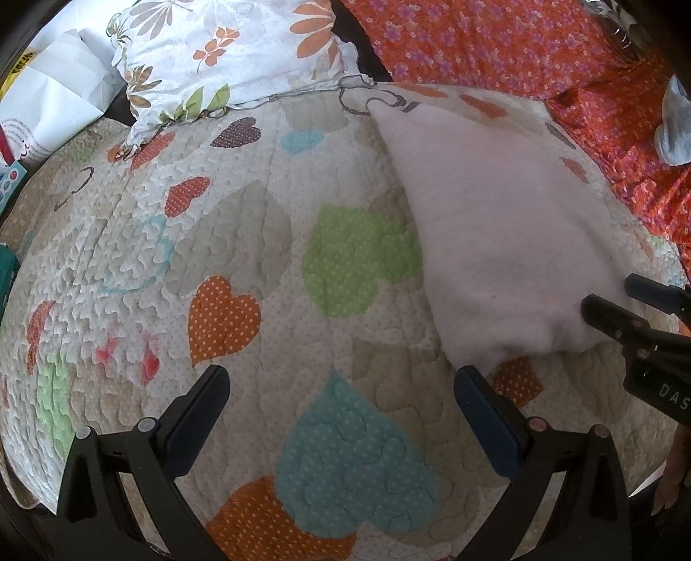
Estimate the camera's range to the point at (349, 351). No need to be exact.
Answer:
14 cm.
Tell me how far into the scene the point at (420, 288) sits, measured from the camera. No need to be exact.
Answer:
16 cm.
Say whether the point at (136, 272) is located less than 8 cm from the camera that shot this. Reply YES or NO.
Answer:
NO.
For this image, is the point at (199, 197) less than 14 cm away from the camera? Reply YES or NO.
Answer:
NO.
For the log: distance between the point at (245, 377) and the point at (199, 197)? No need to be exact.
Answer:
19 cm.
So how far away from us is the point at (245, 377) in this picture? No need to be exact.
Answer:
14 cm.
